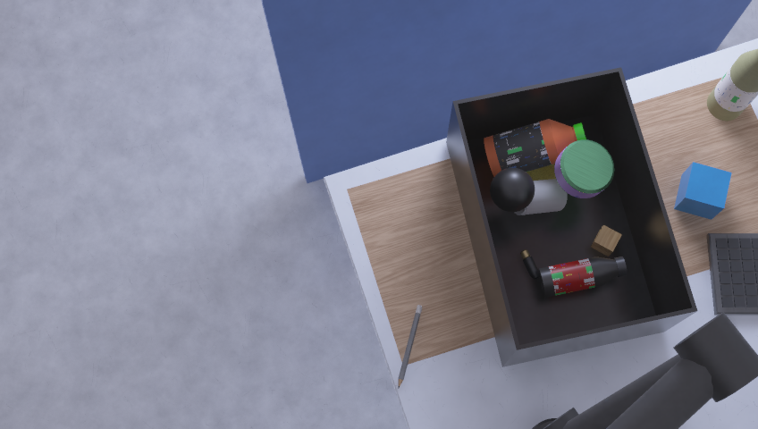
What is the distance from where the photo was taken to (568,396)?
1487mm

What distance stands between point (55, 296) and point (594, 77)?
140.0cm

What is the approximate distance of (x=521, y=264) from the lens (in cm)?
154.5

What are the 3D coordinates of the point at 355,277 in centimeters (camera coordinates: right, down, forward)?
(-5.5, 14.7, 226.9)

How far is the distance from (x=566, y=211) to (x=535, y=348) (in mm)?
295

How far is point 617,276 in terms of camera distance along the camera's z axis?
5.045 feet

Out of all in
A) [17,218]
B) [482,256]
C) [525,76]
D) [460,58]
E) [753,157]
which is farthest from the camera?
[17,218]

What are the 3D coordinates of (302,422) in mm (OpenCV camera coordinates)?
(-171, 465, 2175)

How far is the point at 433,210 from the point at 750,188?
20.40 inches

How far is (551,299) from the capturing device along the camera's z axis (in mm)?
1528

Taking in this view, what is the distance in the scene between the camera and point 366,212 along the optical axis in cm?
157.4

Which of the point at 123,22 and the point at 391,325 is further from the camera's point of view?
the point at 123,22

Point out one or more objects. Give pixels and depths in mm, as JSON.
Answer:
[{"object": "block", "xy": [703, 190], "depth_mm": 1516}]

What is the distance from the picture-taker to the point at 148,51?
2441mm

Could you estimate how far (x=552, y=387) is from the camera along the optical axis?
1.491 metres

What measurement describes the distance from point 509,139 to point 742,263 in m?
0.418

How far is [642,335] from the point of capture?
149.6cm

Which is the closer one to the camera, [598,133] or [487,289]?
[487,289]
